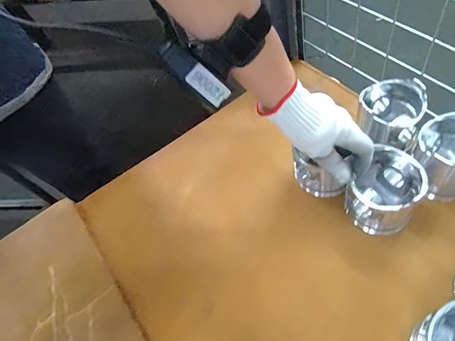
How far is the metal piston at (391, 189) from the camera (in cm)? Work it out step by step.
Edge pixels: (410, 155), (360, 229)
True span ~ 11.5 cm
Apparent span = sqrt((410 - 360)**2 + (229 - 155)**2) = 89 px
Focal length ~ 320 px
Distance from the camera = focal length * true span / apparent span = 320 * 11.5 / 89 = 41.3 cm
